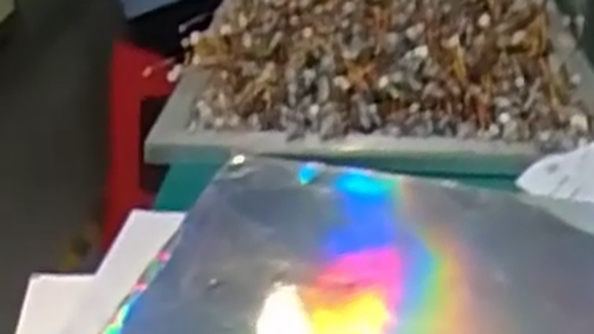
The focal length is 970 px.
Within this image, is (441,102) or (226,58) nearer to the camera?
(441,102)

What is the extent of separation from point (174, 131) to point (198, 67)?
0.144 meters

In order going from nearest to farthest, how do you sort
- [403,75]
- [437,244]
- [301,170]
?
[437,244] < [301,170] < [403,75]

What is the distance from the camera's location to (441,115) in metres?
0.825

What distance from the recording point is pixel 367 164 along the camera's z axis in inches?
31.54

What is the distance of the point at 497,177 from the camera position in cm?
78.8

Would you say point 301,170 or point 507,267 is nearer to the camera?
point 507,267

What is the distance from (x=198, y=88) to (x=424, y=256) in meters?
0.327

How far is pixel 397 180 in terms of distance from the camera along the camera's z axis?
0.789m

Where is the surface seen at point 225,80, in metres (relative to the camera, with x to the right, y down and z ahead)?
(-0.069, -0.083, 0.934)

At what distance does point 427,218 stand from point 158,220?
0.681ft

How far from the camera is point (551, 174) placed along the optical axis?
2.506 feet

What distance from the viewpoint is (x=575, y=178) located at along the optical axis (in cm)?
76.3

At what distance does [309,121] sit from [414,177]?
0.103 meters

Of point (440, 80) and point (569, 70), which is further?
point (569, 70)

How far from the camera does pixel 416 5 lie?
0.971 metres

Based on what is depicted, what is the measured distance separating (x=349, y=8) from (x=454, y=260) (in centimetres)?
37.1

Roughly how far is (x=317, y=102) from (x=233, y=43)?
0.200 meters

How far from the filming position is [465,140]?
2.667ft

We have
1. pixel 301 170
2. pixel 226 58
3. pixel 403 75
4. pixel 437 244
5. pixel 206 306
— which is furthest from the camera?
pixel 226 58

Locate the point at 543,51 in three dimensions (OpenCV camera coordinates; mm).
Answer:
(238, -111, 946)

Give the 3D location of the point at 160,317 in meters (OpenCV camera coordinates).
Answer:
(-0.084, 0.093, 0.589)

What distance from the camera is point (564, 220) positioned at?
0.749 meters
